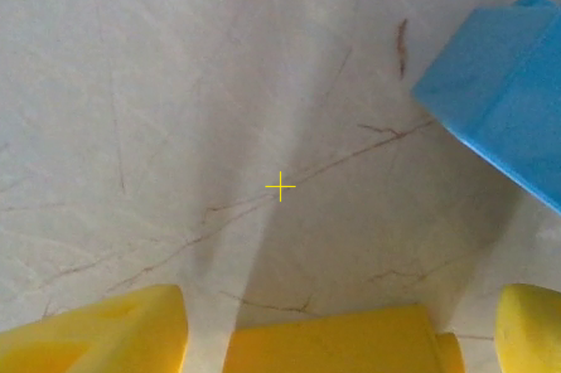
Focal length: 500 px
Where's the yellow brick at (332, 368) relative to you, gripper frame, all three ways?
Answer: left by 2 millimetres, down by 1 millimetre, back by 12 millimetres
